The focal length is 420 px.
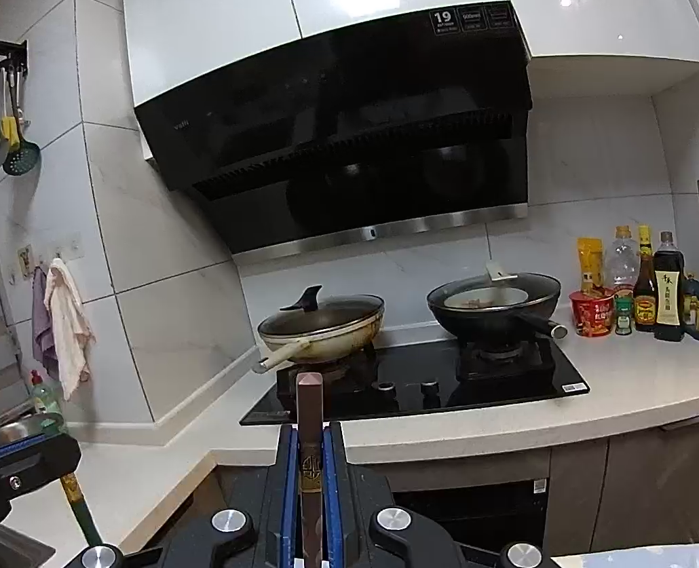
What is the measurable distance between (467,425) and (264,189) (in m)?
0.789

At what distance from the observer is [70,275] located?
0.800 meters

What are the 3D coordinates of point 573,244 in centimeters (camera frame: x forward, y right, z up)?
(112.6, 66.7, 13.3)

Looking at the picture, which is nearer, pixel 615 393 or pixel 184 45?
pixel 615 393

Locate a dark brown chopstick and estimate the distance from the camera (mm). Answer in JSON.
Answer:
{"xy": [309, 421], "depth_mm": 109}

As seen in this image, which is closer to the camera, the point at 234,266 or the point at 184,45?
the point at 184,45

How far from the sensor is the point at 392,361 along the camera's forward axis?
111.4cm

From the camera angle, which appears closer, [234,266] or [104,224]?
[104,224]

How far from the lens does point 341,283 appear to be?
4.233 feet

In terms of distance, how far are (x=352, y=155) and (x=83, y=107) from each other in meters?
0.652

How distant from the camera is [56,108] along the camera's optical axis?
74.5 cm

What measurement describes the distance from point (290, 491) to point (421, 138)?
38.52 inches

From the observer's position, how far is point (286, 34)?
2.634ft

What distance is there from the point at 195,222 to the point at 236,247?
0.160m

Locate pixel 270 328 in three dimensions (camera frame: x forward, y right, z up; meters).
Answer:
(1.003, -0.191, -0.107)

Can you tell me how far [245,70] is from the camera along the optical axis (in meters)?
0.822

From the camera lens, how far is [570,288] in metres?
1.146

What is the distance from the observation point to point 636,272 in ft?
3.225
